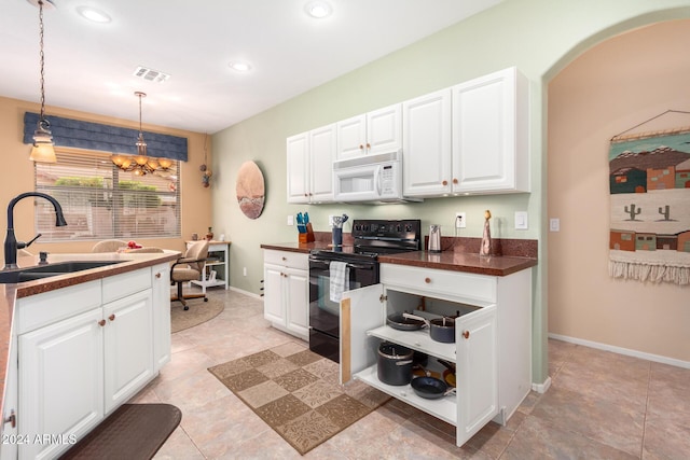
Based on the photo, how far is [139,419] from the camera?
193 cm

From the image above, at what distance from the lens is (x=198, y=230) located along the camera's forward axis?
18.8 ft

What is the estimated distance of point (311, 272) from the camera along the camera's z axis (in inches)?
115

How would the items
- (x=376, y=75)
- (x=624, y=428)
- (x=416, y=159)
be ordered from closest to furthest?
(x=624, y=428) < (x=416, y=159) < (x=376, y=75)

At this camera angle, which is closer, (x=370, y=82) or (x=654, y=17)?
(x=654, y=17)

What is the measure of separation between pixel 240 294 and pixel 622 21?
4938 millimetres

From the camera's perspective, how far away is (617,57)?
276 centimetres

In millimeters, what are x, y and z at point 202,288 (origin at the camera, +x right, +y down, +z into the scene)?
(-2189, 892, 5125)

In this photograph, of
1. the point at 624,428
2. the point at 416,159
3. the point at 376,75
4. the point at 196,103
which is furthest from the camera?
the point at 196,103

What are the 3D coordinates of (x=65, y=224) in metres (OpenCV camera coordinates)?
(-1.62, -0.03, 1.94)

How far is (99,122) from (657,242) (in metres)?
6.43

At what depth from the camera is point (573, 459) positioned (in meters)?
1.59

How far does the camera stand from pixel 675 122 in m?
2.53

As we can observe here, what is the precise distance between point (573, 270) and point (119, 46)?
4499 mm

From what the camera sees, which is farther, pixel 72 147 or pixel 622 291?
pixel 72 147

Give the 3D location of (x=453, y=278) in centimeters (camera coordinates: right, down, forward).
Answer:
(63, 28, 195)

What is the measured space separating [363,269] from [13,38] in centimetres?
344

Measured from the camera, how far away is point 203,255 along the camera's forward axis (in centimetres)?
441

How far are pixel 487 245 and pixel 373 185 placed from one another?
990 millimetres

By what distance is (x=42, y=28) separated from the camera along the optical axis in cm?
261

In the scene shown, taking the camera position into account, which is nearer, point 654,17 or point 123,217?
point 654,17

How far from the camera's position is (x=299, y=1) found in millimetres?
2350

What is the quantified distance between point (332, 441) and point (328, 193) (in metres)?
2.10
